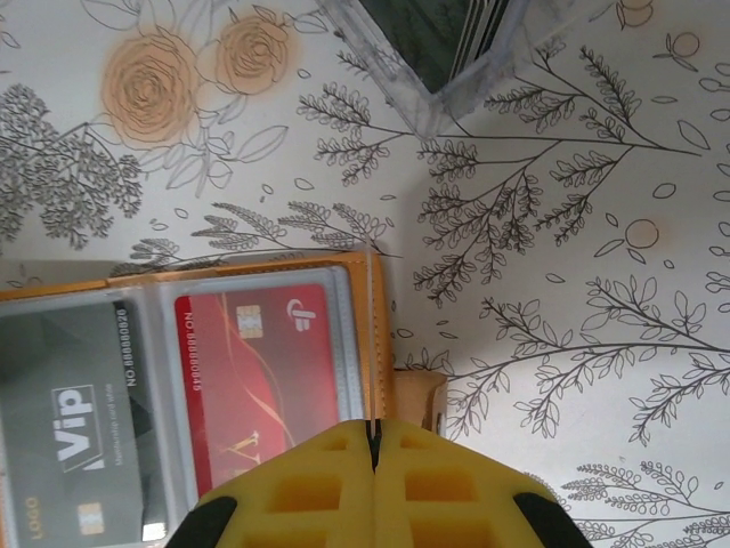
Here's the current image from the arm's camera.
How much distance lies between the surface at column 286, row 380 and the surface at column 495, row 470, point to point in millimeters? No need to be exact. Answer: Roughly 91 millimetres
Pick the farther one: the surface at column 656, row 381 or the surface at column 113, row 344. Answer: The surface at column 113, row 344
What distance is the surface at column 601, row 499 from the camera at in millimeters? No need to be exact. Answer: Roughly 139 millimetres
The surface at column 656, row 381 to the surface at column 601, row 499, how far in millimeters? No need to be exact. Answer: Roughly 41 millimetres
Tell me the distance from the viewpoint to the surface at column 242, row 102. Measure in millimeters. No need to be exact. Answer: Roughly 154 millimetres
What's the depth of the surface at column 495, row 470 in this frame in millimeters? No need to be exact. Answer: Roughly 69 millimetres
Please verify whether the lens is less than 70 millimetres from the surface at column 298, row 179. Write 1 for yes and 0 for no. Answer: 0
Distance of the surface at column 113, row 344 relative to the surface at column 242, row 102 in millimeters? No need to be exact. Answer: Roughly 96 millimetres
